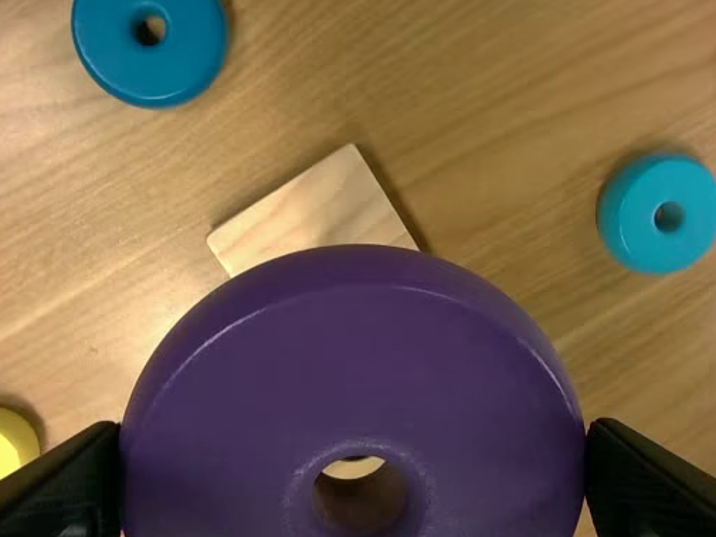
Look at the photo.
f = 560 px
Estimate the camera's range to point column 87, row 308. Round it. Approx. 28 centimeters.
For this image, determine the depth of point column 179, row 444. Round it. Approx. 8 centimeters.
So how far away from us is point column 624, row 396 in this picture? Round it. Approx. 32 centimeters.
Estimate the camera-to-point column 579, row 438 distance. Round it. Approx. 9 centimeters.
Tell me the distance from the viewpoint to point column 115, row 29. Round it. Approx. 24 centimeters.
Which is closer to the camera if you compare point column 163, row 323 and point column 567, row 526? Point column 567, row 526.
